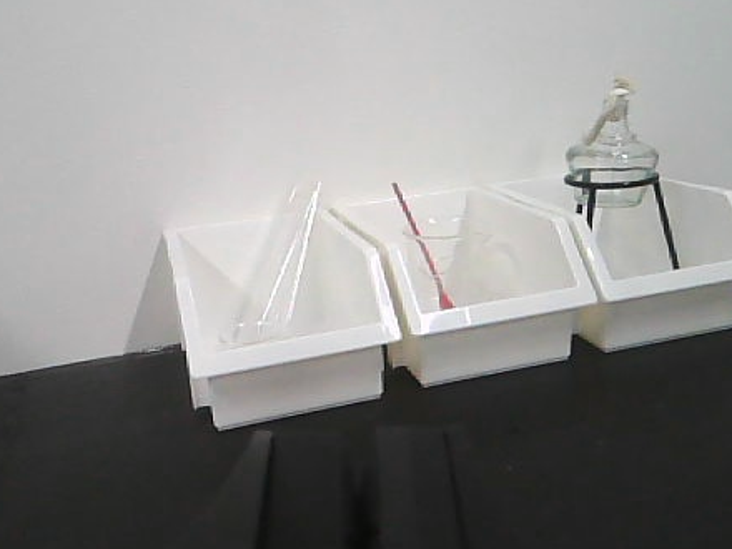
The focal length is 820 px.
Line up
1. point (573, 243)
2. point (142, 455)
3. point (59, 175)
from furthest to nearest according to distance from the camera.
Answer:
point (59, 175), point (573, 243), point (142, 455)

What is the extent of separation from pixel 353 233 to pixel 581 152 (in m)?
0.22

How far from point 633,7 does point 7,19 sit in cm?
58.8

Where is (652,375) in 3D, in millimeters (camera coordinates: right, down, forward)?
(219, 77, 630)

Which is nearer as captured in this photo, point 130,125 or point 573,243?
point 573,243

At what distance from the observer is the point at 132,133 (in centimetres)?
72.8

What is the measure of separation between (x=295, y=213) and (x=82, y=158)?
19.5 centimetres

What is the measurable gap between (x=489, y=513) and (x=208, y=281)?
26.53 inches

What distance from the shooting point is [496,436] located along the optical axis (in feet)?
1.82

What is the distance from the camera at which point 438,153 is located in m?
0.81

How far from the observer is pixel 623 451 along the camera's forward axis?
52.3cm

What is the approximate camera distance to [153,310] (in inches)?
30.41

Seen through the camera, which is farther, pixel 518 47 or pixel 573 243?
pixel 518 47

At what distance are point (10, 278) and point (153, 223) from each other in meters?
0.13

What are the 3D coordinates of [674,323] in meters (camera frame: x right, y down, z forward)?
(0.255, 0.041, 0.682)

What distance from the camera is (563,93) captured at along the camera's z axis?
0.83 metres

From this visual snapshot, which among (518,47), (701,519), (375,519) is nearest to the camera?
(375,519)

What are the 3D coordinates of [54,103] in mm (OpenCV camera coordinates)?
(-268, -147, 704)

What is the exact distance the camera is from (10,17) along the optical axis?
67.9cm

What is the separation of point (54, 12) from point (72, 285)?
237 mm

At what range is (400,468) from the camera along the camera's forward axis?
0.10m

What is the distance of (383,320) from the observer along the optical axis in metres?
0.60

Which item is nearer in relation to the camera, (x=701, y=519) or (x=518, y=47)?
(x=701, y=519)
